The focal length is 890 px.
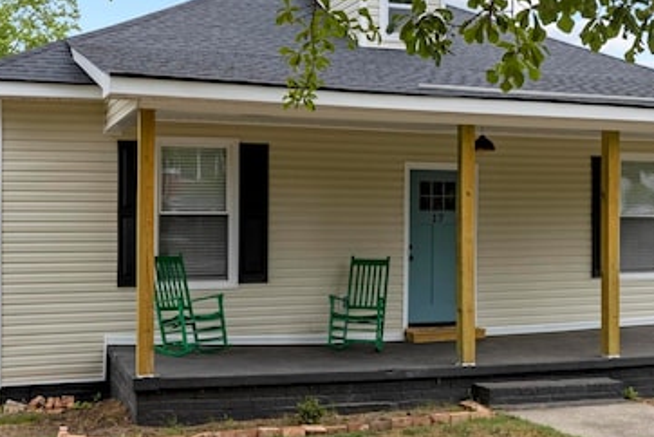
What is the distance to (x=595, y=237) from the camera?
10320 millimetres

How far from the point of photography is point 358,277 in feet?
30.4

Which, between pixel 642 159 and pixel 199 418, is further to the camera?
pixel 642 159

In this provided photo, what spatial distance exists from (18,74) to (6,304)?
2.11 metres

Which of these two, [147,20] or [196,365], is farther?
[147,20]

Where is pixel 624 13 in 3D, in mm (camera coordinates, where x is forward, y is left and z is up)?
(3435, -1156, 797)

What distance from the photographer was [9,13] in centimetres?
2139

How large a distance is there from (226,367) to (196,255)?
5.39ft

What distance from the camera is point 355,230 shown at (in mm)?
9333

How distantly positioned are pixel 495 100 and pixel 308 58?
2928 mm

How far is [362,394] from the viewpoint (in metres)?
7.48

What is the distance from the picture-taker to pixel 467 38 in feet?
10.5

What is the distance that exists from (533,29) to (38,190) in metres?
6.11

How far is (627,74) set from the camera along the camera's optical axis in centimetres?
1055

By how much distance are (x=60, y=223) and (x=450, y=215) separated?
161 inches

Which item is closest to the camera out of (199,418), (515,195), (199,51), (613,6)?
(613,6)

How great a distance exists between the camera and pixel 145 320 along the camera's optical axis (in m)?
6.88

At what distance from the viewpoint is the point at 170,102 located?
22.5 ft

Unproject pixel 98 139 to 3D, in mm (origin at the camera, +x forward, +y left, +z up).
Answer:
(8509, 2164, 746)

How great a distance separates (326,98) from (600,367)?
355cm

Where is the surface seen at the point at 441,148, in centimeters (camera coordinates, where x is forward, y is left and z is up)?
(966, -125, 76)

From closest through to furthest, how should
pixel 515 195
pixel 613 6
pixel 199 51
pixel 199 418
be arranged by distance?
pixel 613 6
pixel 199 418
pixel 199 51
pixel 515 195

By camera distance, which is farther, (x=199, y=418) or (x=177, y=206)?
(x=177, y=206)
